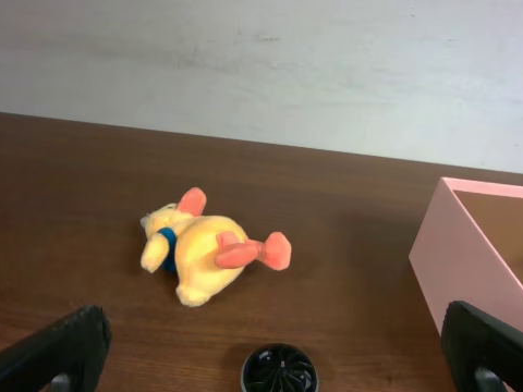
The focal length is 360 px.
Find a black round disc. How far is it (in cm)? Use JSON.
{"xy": [278, 368], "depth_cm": 24.1}
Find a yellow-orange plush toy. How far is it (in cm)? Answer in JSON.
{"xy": [201, 245], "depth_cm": 29.5}
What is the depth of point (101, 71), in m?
0.570
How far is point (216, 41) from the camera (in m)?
0.540
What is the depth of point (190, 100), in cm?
58.9
